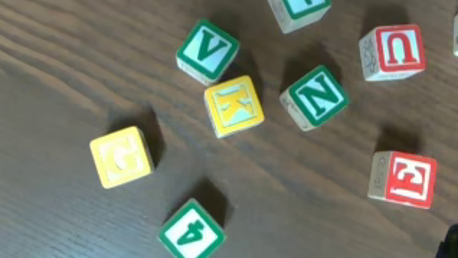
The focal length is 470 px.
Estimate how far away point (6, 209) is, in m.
0.303
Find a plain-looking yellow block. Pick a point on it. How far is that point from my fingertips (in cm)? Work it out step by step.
Where the fingertips would meet: at (204, 252), depth ~ 9.5 cm
Plain-looking yellow block: at (117, 149), depth ~ 28.2 cm
Ahead = object depth - fingertip depth = 28.2 - 9.5 = 18.7 cm
Right of the fingertips ~ -5.4 cm
Down from the fingertips ~ 0.4 cm
Total distance = sqrt(ahead**2 + right**2 + down**2) = sqrt(18.7**2 + (-5.4)**2 + 0.4**2) = 19.5 cm
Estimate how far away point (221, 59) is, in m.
0.293
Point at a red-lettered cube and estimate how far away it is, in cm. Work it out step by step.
Position in the image: (402, 179)
Edges: (398, 203), (407, 153)
Size in the image = sqrt((407 - 398)**2 + (203 - 153)**2) = 51 px
Actual size ~ 3.0 cm
Distance from the camera = focal length * actual size / size in the image = 470 * 3.0 / 51 = 27.6 cm
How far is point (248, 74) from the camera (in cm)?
32.2
